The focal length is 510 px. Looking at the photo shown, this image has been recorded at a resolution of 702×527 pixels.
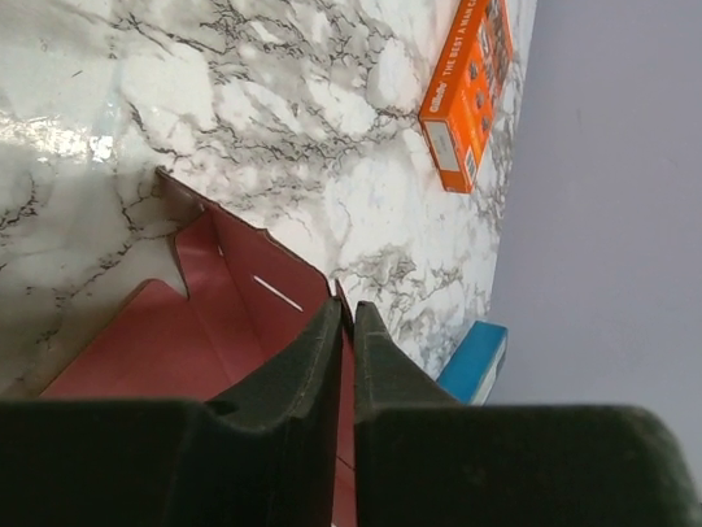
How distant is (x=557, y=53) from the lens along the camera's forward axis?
69.6 centimetres

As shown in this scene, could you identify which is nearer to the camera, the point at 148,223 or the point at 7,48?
the point at 7,48

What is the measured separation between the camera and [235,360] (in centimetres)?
22.6

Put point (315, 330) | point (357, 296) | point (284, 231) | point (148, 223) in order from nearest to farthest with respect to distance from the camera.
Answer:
point (315, 330) < point (148, 223) < point (284, 231) < point (357, 296)

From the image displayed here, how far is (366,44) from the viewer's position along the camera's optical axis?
0.977 feet

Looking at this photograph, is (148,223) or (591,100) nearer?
(148,223)

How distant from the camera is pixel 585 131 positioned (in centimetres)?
67.2

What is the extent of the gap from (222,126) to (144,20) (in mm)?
49

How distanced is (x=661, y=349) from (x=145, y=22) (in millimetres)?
664

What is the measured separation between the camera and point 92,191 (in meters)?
0.164

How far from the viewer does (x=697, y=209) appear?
605 millimetres

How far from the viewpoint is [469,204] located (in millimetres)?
532

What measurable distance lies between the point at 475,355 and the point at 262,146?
40.8 centimetres

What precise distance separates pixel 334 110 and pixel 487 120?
22.8 cm

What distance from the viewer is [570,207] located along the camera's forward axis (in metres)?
0.675

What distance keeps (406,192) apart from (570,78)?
45.1cm

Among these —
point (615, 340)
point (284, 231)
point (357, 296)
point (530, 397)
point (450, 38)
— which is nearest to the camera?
point (284, 231)

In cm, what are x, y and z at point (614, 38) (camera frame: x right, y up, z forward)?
(35.8, 30.6, 66.3)

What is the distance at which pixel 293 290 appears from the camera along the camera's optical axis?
17.0 centimetres

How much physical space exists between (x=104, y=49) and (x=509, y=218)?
630 mm

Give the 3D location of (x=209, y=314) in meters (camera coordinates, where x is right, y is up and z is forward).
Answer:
(-0.058, -0.021, 0.212)

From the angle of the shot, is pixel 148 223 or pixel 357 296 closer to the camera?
pixel 148 223

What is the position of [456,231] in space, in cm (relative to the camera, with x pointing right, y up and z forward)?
(10.5, 3.2, 50.5)
